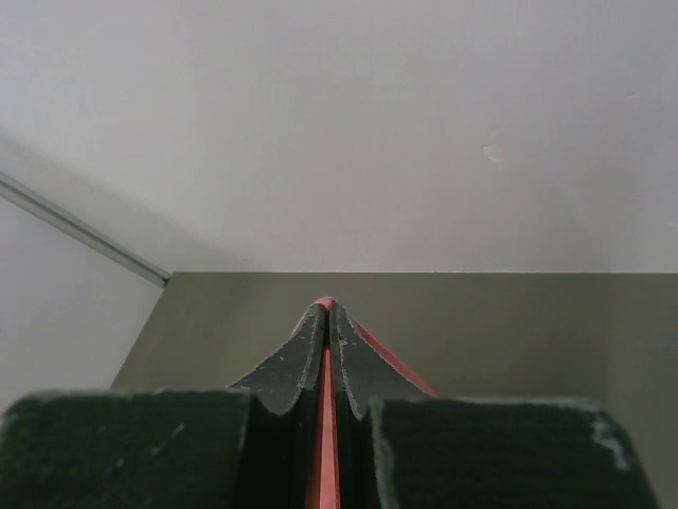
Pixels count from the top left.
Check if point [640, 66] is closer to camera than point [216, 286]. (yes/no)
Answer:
yes
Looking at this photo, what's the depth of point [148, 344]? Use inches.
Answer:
around 30.4 inches
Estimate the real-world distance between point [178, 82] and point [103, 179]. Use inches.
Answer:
around 12.0 inches
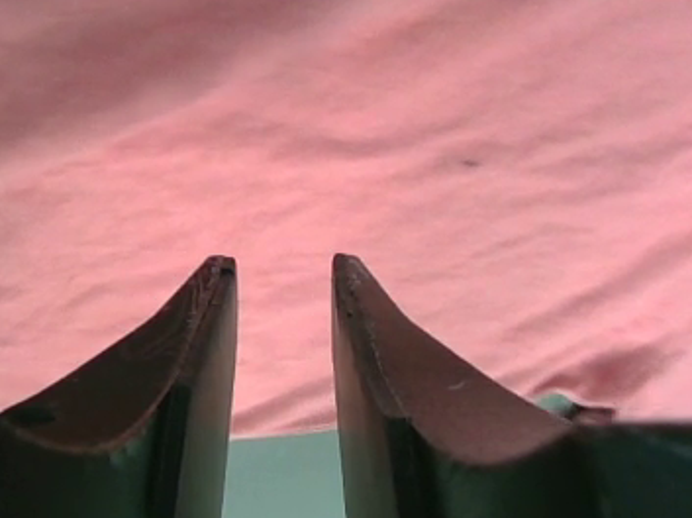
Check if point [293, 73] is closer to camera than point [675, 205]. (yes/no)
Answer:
yes
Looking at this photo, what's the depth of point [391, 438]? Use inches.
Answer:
around 2.9 inches
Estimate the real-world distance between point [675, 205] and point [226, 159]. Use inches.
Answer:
around 6.5 inches
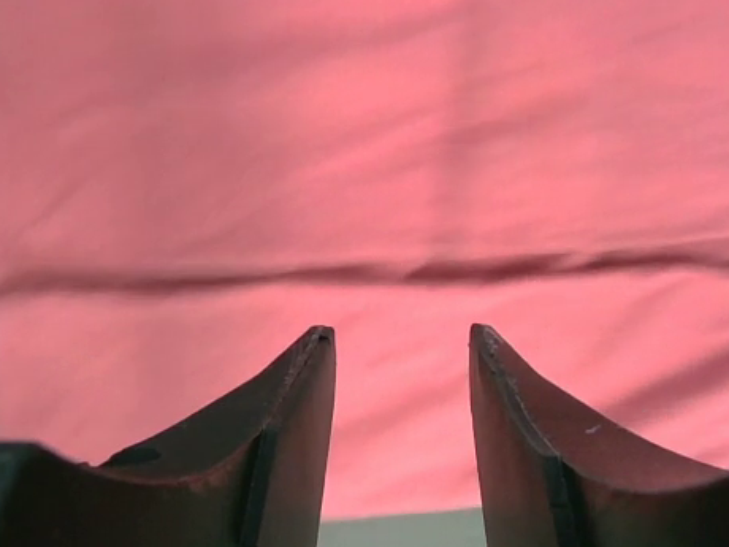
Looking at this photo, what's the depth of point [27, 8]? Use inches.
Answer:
around 8.8 inches
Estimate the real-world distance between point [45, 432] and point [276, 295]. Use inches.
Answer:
around 4.7 inches
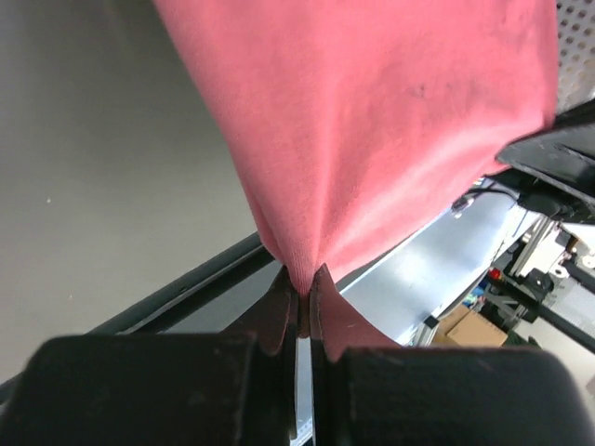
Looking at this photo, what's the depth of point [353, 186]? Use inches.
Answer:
around 5.9 inches
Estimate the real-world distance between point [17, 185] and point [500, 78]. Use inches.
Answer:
around 10.1 inches
